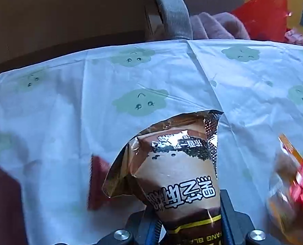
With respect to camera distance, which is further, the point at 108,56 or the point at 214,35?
the point at 214,35

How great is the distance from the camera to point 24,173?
200mm

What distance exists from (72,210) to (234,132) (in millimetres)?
191

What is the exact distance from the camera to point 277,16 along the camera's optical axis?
491 mm

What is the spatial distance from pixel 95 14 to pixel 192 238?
4.195 feet

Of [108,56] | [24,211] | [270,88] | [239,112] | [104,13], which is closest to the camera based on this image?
[24,211]

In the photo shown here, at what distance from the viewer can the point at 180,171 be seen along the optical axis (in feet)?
0.31

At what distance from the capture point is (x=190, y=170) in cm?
9.4

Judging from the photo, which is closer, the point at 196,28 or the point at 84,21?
the point at 196,28

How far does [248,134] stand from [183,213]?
16.9 centimetres

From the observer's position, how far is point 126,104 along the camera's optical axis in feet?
0.84

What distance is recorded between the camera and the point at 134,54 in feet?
1.05

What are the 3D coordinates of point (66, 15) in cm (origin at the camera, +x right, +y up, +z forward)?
(-53.2, 63.9, 106.6)

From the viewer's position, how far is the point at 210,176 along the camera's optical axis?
0.09 metres

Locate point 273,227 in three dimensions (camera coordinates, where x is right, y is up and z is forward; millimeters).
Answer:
(113, -100, 155)

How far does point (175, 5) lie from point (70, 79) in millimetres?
361

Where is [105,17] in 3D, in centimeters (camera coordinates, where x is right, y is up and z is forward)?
(-29.1, 62.3, 112.2)

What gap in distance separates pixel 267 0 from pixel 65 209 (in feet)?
2.28

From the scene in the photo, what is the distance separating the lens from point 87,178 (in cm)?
19.8

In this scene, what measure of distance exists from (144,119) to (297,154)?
6.69 inches

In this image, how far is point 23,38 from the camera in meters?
1.12

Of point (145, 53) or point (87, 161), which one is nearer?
point (87, 161)

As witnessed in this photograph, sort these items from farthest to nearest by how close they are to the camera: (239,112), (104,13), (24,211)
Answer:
(104,13), (239,112), (24,211)
